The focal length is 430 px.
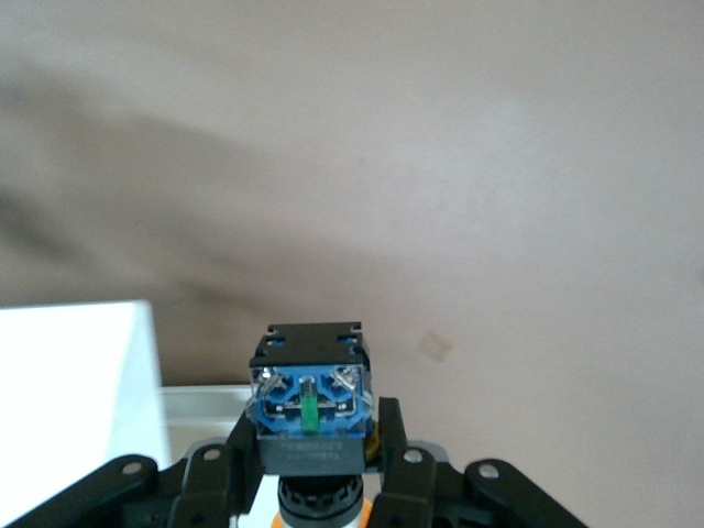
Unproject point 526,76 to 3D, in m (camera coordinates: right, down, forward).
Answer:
(0.161, -0.177, 0.396)

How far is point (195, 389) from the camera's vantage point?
0.45 m

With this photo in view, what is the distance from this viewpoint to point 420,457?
115mm

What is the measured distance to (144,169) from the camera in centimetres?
42.9

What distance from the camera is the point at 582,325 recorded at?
42.3 cm

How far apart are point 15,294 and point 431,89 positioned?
0.48 metres

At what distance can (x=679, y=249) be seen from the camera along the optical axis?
1.338ft

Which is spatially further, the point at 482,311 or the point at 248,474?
the point at 482,311

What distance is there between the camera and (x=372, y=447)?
0.13 metres

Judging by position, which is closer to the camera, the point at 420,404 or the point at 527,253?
the point at 527,253

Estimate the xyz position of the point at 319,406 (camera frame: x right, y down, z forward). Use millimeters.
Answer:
(-10, 41, 124)

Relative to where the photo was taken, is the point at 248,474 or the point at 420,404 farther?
the point at 420,404

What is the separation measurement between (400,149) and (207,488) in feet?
1.18

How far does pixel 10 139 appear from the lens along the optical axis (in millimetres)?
434

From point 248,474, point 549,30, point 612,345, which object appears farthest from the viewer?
point 612,345

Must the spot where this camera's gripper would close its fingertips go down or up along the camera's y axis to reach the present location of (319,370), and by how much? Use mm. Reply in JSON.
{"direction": "up", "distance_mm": 30}

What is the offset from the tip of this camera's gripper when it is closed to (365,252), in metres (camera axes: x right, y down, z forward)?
(0.022, -0.073, 0.263)

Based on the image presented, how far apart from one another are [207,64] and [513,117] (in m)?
0.30

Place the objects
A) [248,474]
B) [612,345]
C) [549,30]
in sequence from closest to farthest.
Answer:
1. [248,474]
2. [549,30]
3. [612,345]

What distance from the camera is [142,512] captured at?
10.2cm

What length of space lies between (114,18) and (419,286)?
15.70 inches

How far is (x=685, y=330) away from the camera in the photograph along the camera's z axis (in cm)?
41.8

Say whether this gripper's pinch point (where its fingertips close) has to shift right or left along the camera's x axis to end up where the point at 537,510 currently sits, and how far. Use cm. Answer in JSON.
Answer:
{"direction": "right", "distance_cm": 5.2}

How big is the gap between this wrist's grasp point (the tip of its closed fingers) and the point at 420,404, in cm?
30.4

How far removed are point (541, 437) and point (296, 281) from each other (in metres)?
0.30

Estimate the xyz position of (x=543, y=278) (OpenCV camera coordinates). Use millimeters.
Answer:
(187, 13, 420)

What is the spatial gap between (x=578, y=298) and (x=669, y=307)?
89mm
